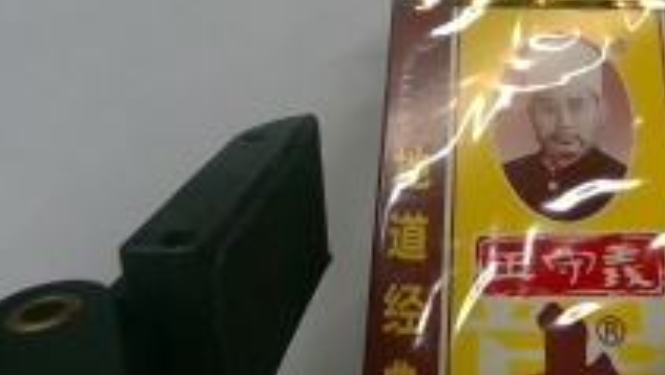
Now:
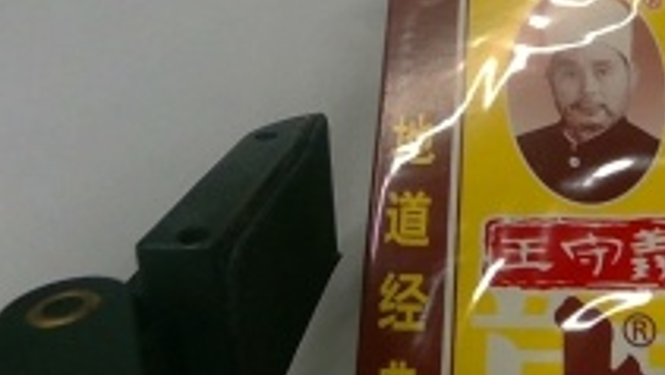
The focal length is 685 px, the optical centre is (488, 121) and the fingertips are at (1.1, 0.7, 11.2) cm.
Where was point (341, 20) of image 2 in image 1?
[341, 64]
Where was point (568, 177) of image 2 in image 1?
[547, 198]
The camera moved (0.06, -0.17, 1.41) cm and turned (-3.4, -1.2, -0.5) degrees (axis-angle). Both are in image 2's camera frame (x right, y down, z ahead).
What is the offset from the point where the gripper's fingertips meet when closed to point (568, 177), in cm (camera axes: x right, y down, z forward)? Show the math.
Same point in image 1: (547, 198)
Lens distortion: small
Without the rotation = (547, 198) rotated by (3.4, 1.2, 0.5) degrees = (561, 158)
Parallax in y = 158 - 177 = -19 px
Pixels from centre = 158 - 121 = 37 px
Depth = (focal length * move down - pixels from centre * move ahead) / parallax = (685 * (-0.17) - 37 * 1.41) / (-19) = (-116.45 - 52.17) / (-19) = -168.62 / (-19) = 8.9 cm
Right of the camera = (x - centre x) * depth / focal length = (568 - 488) * 8.9 / 685 = 1.0 cm
Down from the camera = (y - centre y) * depth / focal length = (177 - 121) * 8.9 / 685 = 0.7 cm
Offset = (right, down, depth) - fingertips = (1.0, 0.7, 8.9) - (1.1, 0.7, 11.2) = (-0.1, 0.0, -2.3) cm
Between the fingers? yes
